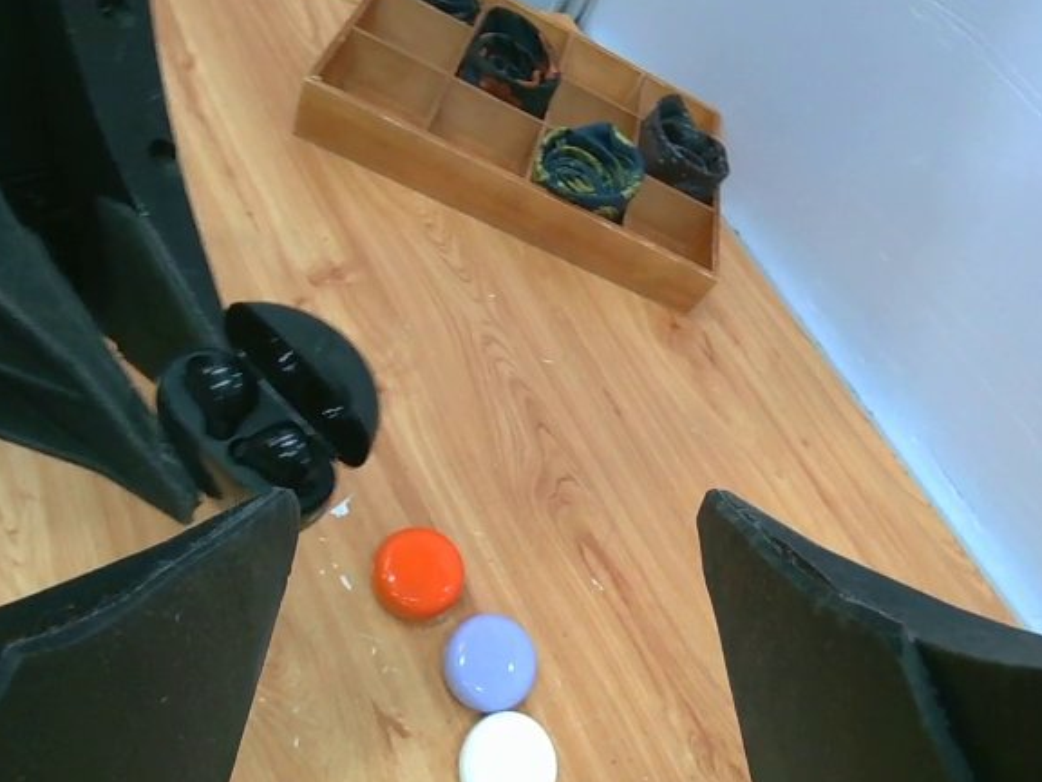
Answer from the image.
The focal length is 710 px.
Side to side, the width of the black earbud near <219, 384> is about 0.013 meters.
